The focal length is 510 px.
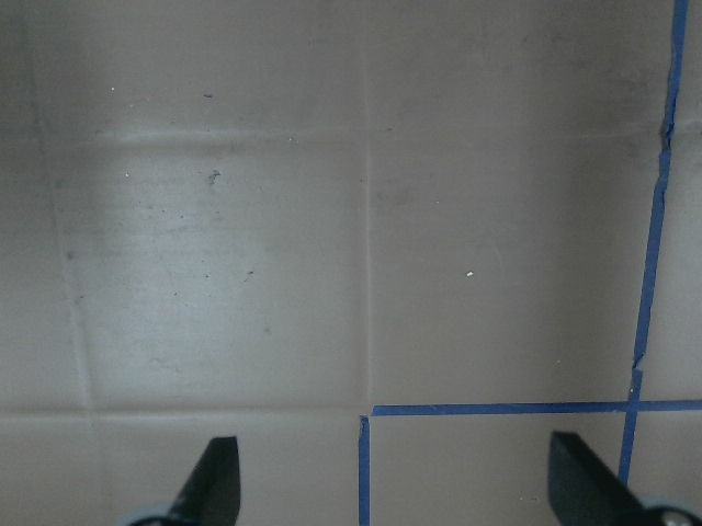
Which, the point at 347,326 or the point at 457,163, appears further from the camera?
the point at 347,326

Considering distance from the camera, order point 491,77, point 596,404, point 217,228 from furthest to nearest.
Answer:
point 596,404 → point 217,228 → point 491,77

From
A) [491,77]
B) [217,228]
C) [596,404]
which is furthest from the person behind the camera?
[596,404]

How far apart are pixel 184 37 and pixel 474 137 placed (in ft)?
0.75

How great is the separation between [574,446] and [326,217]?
11.64 inches

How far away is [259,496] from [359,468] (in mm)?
96

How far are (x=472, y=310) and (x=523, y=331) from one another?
0.156ft

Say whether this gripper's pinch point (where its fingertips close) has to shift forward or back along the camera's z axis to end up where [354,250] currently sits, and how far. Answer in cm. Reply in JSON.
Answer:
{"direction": "forward", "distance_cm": 25.1}

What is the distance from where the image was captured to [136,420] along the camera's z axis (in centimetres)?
44.5

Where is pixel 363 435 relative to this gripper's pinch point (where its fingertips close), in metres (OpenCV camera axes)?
(-0.002, 0.093, 0.288)

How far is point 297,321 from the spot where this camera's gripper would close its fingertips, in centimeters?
27.1

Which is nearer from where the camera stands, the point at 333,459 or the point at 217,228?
the point at 217,228

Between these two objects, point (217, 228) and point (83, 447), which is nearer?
point (217, 228)

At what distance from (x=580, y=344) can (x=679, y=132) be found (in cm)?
18.4

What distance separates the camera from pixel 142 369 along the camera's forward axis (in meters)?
0.43

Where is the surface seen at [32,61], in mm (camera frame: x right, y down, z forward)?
(-240, -152, 380)

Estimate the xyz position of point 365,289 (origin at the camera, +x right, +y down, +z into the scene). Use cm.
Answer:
(1.1, 2.1, 41.8)

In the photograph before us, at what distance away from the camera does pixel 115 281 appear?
417mm

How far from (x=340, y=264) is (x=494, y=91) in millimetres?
177

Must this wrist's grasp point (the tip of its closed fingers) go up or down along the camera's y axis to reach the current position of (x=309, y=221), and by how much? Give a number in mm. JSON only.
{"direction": "up", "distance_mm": 92}

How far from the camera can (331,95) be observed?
0.38 metres

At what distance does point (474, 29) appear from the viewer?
1.225 ft

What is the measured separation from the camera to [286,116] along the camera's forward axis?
0.39 metres

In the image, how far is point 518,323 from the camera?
0.42 metres

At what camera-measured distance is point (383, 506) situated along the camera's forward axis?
1.527 ft

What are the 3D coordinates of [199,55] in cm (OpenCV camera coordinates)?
(-11.4, -15.6, 37.8)

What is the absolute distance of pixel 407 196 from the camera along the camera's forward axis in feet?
1.32
